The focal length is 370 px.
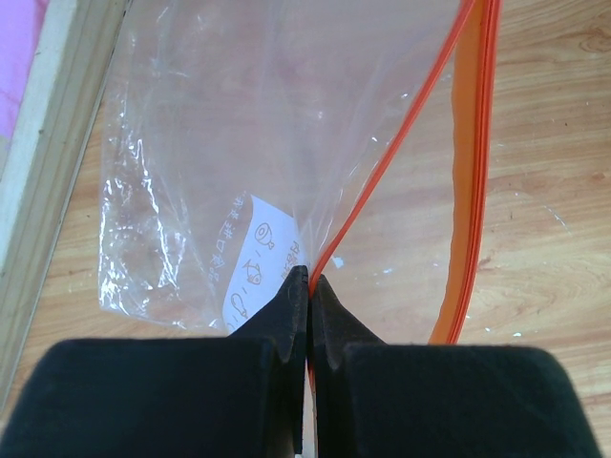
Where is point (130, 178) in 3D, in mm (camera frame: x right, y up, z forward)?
(-140, 41, 286)

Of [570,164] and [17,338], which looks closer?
[570,164]

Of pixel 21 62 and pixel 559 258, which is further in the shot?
pixel 559 258

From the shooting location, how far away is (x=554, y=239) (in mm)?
294

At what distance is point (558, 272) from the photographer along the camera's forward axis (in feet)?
0.983

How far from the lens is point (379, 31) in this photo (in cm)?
26.3

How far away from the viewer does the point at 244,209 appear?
29.5cm

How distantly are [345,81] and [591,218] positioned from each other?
0.220 metres

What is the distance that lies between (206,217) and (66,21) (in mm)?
149

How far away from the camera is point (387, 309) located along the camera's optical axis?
1.007ft

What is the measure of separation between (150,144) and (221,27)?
0.329ft

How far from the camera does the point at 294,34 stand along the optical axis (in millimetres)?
264

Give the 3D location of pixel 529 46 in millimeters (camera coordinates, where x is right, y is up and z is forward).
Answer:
(157, 134, 265)

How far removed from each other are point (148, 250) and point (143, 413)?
11.53 inches

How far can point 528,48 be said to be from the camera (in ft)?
0.870

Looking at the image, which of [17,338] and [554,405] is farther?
[17,338]

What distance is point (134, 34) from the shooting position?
0.265 meters

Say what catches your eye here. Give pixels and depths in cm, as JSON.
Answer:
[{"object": "white label", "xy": [250, 262], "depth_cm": 30.6}]
